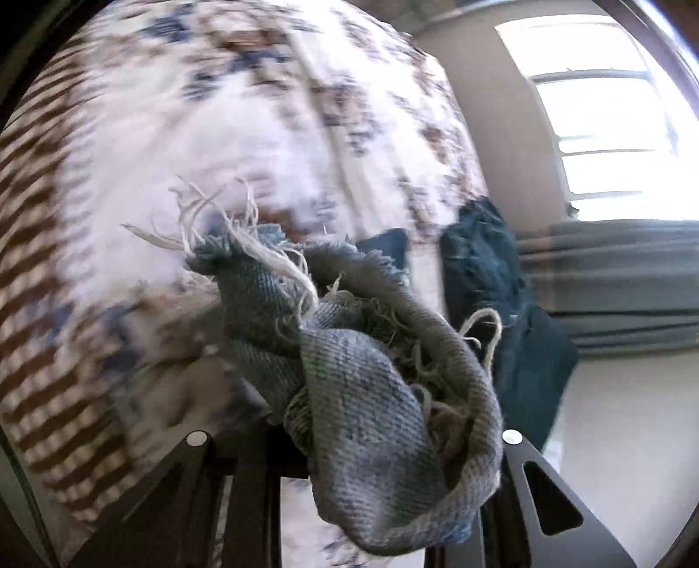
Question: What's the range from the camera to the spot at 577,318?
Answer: approximately 41.9 in

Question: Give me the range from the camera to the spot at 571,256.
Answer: approximately 40.3 in

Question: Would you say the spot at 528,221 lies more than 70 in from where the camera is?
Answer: no

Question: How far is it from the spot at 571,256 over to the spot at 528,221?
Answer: approximately 12.3 in

